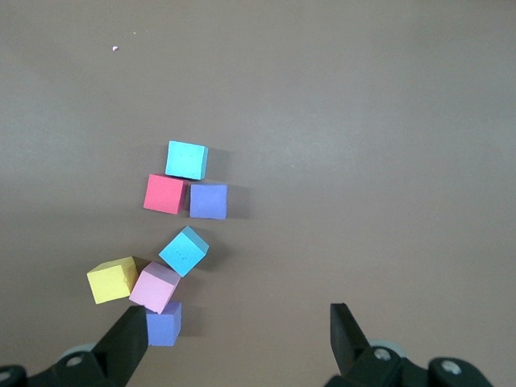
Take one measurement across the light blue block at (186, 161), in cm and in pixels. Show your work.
Physical size: about 5.8 cm
Edge pixels: (184, 177), (189, 143)
Size in the image = sqrt((189 - 184)^2 + (177 - 143)^2) = 34 px
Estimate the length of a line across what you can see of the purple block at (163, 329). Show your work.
Physical size: about 6.4 cm
Edge pixels: (163, 310), (163, 345)
Size in the image = 345 - 310 = 35 px
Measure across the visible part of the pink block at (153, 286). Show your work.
Physical size: about 6.4 cm
Edge pixels: (138, 278), (171, 295)
Size in the image = sqrt((171 - 138)^2 + (295 - 278)^2) = 37 px
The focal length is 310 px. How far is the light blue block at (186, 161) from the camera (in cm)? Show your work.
Depth = focal length * physical size / size in the image = 310 * 5.8 / 34 = 52.9 cm
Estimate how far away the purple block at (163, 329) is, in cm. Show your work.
Depth = focal length * physical size / size in the image = 310 * 6.4 / 35 = 56.7 cm
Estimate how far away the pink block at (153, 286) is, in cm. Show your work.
Depth = focal length * physical size / size in the image = 310 * 6.4 / 37 = 53.6 cm
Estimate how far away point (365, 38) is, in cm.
58.1
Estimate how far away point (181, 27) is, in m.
0.570
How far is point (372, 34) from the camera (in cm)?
58.0
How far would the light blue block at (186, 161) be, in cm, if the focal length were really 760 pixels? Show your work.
Depth = focal length * physical size / size in the image = 760 * 5.8 / 34 = 129.6 cm
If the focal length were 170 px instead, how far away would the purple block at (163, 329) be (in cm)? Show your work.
Depth = focal length * physical size / size in the image = 170 * 6.4 / 35 = 31.1 cm
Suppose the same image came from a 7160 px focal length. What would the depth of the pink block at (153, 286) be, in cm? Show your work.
Depth = focal length * physical size / size in the image = 7160 * 6.4 / 37 = 1238.5 cm
